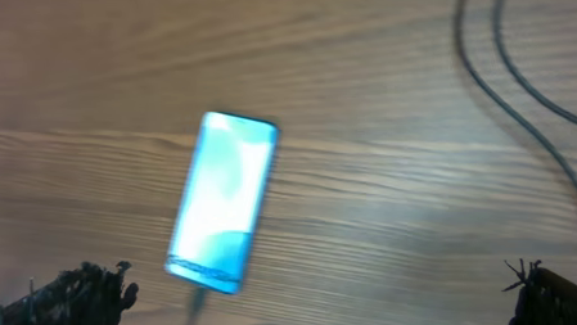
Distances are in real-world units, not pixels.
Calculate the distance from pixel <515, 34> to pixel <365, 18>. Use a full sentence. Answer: Pixel <515, 34> and pixel <365, 18> are 129 mm apart.
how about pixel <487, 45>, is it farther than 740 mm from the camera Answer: no
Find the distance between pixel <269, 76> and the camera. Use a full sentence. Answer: The camera is separated from pixel <269, 76> by 396 mm.
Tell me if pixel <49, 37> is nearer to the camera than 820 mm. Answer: yes
